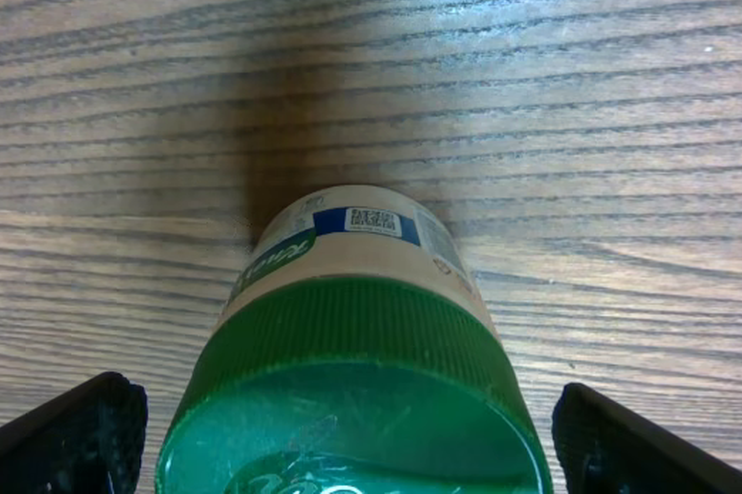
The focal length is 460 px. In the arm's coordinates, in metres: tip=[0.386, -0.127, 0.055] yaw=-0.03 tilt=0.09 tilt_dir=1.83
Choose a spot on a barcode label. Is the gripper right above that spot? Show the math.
Barcode label: pixel (365, 221)
Where the gripper would land: (342, 402)
Gap right in the image ~ 0.005 m
Gap up in the image ~ 0.030 m
Image right, in the arm's axes = (cos(yaw), sin(yaw)) = (cos(-0.03), sin(-0.03)) = (1.000, -0.030)
Image up, in the arm's axes = (-sin(yaw), cos(yaw)) = (0.030, 1.000)
Move = gap right * image right + gap up * image up = 0.005 * (1.000, -0.030) + 0.030 * (0.030, 1.000) = (0.006, 0.030) m
Goal = tip + move = (0.386, -0.127) + (0.006, 0.030) = (0.392, -0.097) m
Distance to move = sqrt(0.006**2 + 0.030**2) = 0.031 m
Lined up (within 0.02 m)? 0.031 >= 0.02, so no
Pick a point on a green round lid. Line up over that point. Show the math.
Green round lid: pixel (352, 396)
Where the gripper would land: (342, 402)
Gap right in the image ~ 0.002 m
Gap up in the image ~ 0.020 m
Image right, in the arm's axes = (cos(yaw), sin(yaw)) = (cos(-0.03), sin(-0.03)) = (1.000, -0.030)
Image up, in the arm's axes = (-sin(yaw), cos(yaw)) = (0.030, 1.000)
Move = gap right * image right + gap up * image up = 0.002 * (1.000, -0.030) + 0.020 * (0.030, 1.000) = (0.003, 0.020) m
Goal = tip + move = (0.386, -0.127) + (0.003, 0.020) = (0.389, -0.107) m
Distance to move = sqrt(0.003**2 + 0.020**2) = 0.02022 m
Lined up to begin with (within 0.02 m)? 0.02022 >= 0.02, so no
